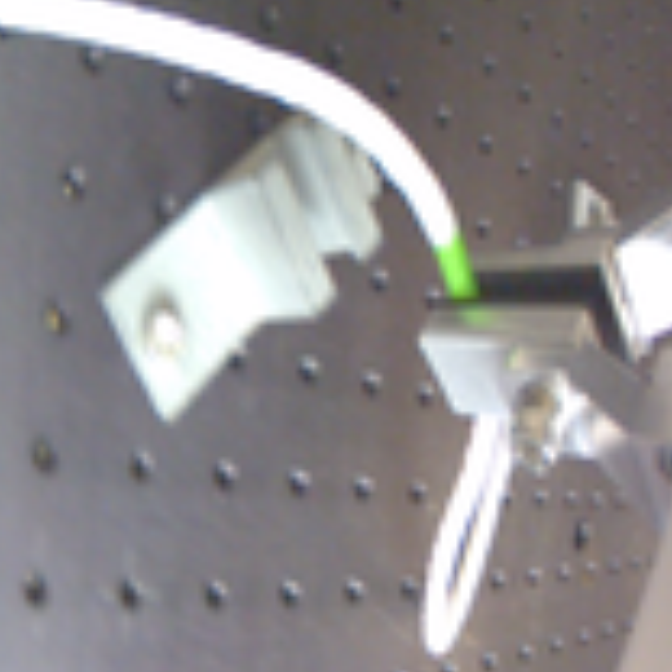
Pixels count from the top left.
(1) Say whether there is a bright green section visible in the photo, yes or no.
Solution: Yes, there is.
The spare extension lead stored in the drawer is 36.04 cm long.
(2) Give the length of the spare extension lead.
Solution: The spare extension lead is 36.04 cm long.
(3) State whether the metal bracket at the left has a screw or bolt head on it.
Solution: The metal bracket has a round screw or bolt head on it.
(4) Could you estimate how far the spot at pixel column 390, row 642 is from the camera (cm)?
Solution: That's 22.3 cm.
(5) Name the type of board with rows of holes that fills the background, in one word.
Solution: Pegboard
